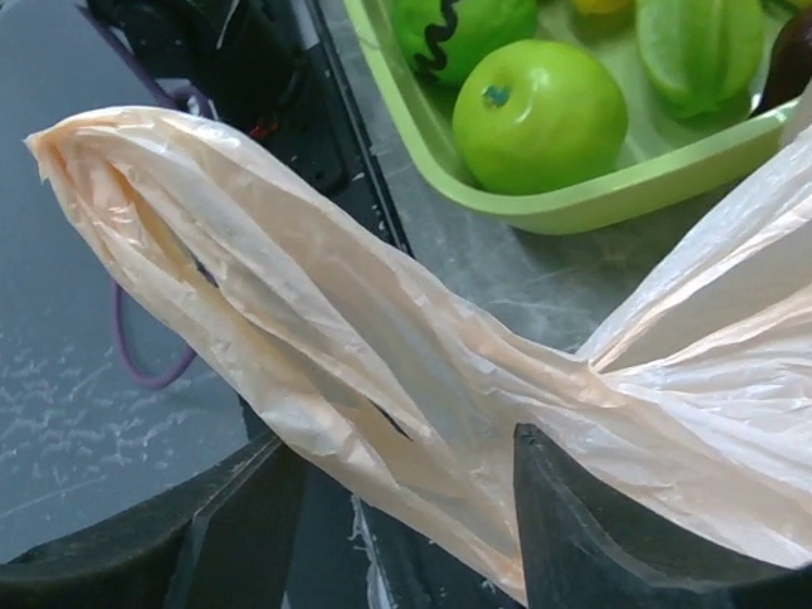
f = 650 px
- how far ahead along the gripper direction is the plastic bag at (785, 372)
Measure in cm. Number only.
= 1.6
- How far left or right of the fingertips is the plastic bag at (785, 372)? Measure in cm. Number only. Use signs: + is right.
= 9.2
